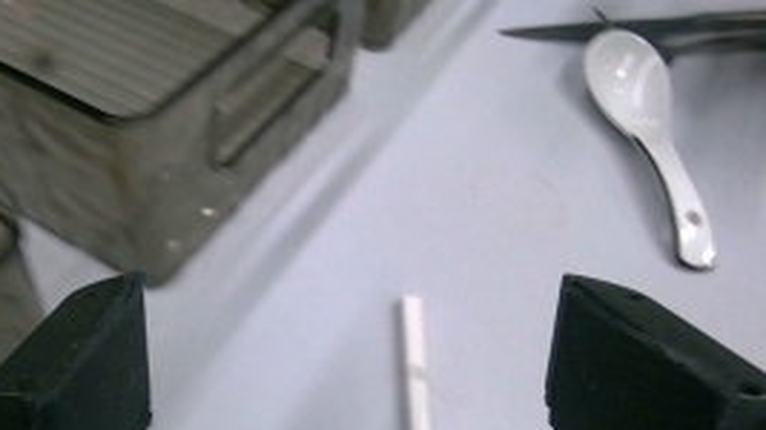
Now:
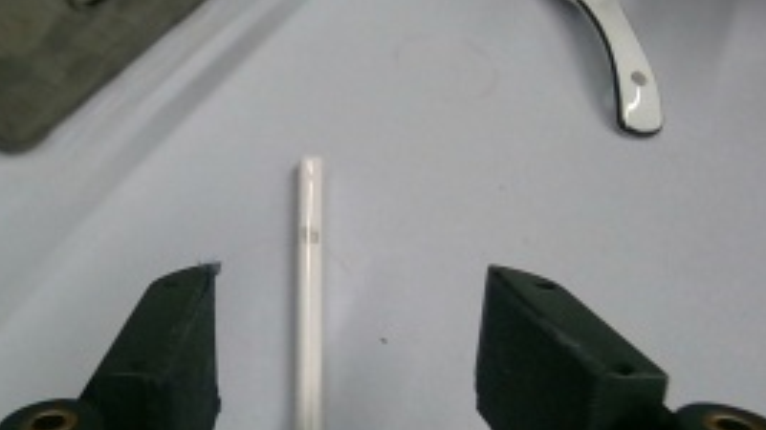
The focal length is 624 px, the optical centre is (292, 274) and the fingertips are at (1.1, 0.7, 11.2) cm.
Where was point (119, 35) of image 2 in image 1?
[241, 182]
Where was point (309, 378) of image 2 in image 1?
out of view
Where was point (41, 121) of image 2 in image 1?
[177, 259]
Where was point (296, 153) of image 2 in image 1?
[396, 291]
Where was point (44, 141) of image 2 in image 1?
[177, 276]
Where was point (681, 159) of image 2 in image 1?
[735, 293]
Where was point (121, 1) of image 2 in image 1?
[248, 158]
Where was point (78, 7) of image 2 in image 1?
[218, 168]
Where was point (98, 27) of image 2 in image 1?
[230, 180]
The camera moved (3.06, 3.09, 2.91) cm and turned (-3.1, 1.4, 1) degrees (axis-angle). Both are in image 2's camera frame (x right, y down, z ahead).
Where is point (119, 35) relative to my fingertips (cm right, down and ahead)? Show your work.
In image 1: (241, 182)
Lens distortion: small
Without the rotation = (241, 182) rotated by (3.1, -1.4, -1) degrees = (223, 148)
Disparity in y = 148 - 35 = 113 px
Pixels from centre = 148 - 274 = -126 px
Depth = (focal length * move down - pixels from centre * move ahead) / disparity = (624 * 3.09 - (-126) * 2.91) / 113 = (1928.16 - (-366.66)) / 113 = 2294.82 / 113 = 20.3 cm
Right of the camera = (x - centre x) * depth / focal length = (119 - 292) * 20.3 / 624 = -5.6 cm
Down from the camera = (y - centre y) * depth / focal length = (35 - 274) * 20.3 / 624 = -7.8 cm
From the fingertips = (right, down, depth) - fingertips = (-5.6, -7.8, 20.3) - (1.1, 0.7, 11.2) = (-6.7, -8.5, 9.1) cm
Between the fingers? no
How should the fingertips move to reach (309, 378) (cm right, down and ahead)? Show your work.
In image 1: out of view, so can't triangulate
Depth by eye: about 15.6 cm
Right of the camera = (x - centre x) * depth / focal length = (309 - 292) * 15.6 / 624 = 0.4 cm
Down from the camera = (y - centre y) * depth / focal length = (378 - 274) * 15.6 / 624 = 2.6 cm
From the fingertips = (right, down, depth) - fingertips = (0.4, 2.6, 15.6) - (1.1, 0.7, 11.2) = (-0.7, 1.9, 4.4) cm
Between the fingers? no
